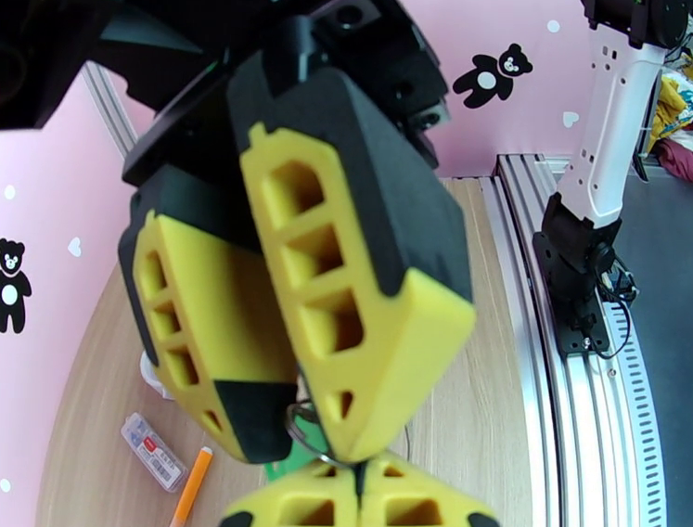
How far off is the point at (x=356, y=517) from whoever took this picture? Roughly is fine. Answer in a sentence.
The distance between the lens and the point at (x=356, y=517) is 60 mm.
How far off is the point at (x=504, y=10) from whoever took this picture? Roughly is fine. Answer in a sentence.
The distance between the lens and the point at (x=504, y=10) is 462 mm.
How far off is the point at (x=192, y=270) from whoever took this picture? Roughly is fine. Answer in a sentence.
The distance between the lens and the point at (x=192, y=270) is 86 mm.
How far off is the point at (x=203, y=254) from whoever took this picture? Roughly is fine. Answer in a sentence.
The distance between the lens and the point at (x=203, y=254) is 90 mm.
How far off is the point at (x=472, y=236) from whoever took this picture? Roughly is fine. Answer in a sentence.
The distance between the lens and the point at (x=472, y=236) is 542 mm.
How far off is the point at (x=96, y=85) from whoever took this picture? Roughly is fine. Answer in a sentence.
The distance between the lens and the point at (x=96, y=85) is 588 mm.
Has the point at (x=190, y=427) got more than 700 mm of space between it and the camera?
no
